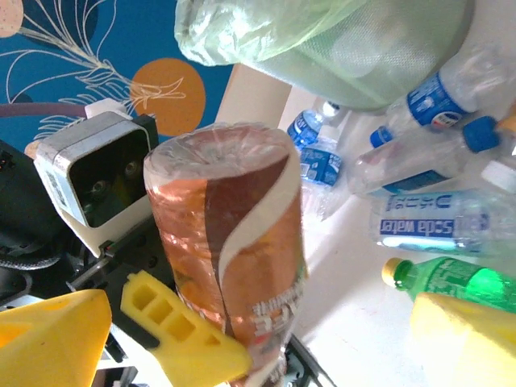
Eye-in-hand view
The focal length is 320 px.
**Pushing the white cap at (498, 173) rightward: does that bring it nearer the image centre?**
no

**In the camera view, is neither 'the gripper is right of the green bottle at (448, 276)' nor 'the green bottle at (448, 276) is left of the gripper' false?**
no

